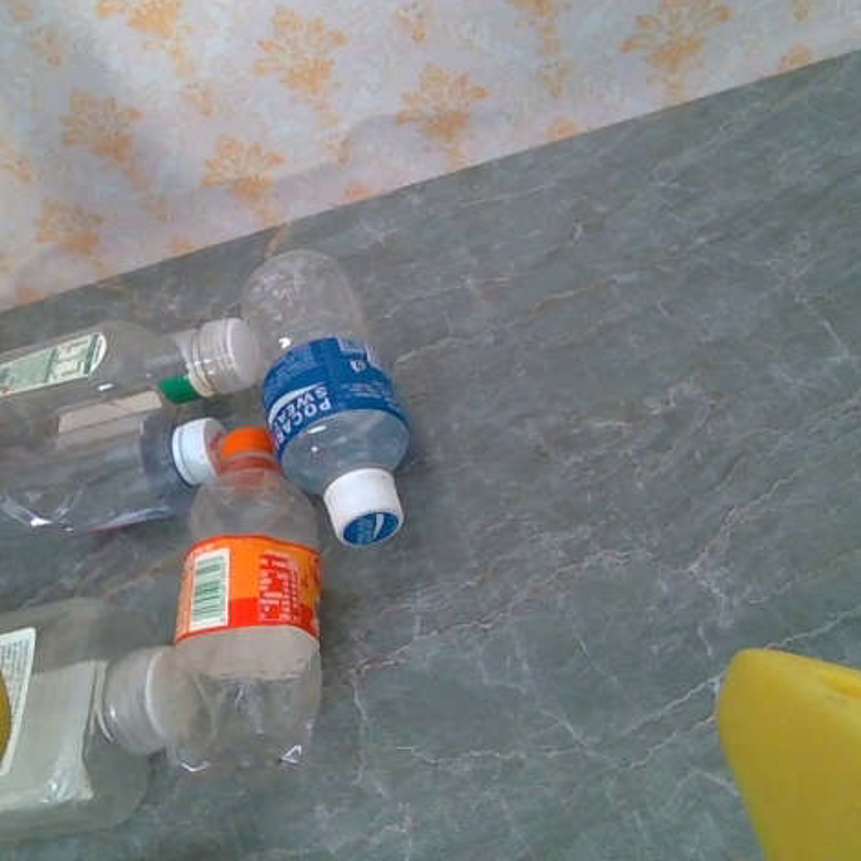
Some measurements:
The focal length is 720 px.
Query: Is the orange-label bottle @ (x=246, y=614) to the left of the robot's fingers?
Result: Yes.
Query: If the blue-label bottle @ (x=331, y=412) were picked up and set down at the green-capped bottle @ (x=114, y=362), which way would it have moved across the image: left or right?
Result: Left.
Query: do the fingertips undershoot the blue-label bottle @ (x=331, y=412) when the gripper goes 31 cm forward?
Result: No.
